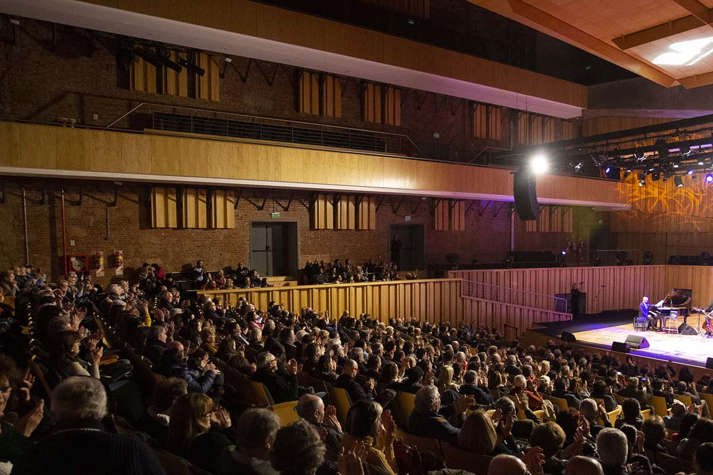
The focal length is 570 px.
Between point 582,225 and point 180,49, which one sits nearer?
point 180,49

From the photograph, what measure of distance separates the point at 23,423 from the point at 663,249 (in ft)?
73.4

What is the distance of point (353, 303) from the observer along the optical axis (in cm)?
1480

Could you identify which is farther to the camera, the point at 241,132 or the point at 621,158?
the point at 241,132

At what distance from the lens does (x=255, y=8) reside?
44.3ft

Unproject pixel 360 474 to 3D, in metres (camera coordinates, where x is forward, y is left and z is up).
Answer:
(2.57, -0.02, -1.11)

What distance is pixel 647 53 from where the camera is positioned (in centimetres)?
866

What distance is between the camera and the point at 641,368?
11.2 m

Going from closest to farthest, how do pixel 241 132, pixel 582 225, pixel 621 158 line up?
pixel 621 158, pixel 241 132, pixel 582 225

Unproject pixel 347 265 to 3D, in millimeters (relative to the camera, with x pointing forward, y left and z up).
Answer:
(16679, 216, -856)

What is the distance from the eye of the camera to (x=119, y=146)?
12253mm

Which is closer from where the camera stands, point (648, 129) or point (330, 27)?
point (648, 129)

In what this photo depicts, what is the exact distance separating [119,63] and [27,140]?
11.3 feet

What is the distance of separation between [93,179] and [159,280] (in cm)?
278

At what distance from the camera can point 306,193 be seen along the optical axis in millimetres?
16357

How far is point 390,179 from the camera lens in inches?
612

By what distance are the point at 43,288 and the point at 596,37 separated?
30.0 feet

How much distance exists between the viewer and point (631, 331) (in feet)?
51.0

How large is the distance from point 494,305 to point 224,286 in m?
8.09

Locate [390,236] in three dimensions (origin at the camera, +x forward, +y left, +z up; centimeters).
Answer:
(1797, -112, 0)

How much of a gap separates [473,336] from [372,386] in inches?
266

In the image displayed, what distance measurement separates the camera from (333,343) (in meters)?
7.32

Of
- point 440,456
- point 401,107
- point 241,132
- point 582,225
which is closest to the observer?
point 440,456
